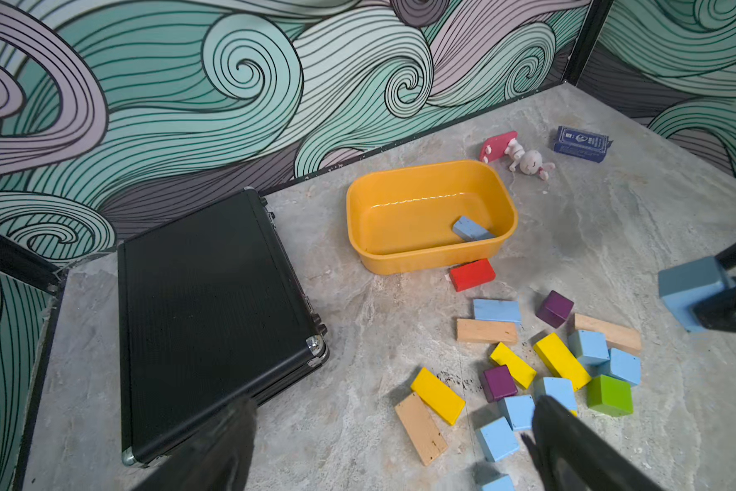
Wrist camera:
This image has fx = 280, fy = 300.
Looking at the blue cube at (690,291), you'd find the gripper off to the left in this shot.
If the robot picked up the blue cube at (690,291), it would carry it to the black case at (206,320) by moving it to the left in the frame.
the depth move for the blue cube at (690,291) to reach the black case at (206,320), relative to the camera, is farther
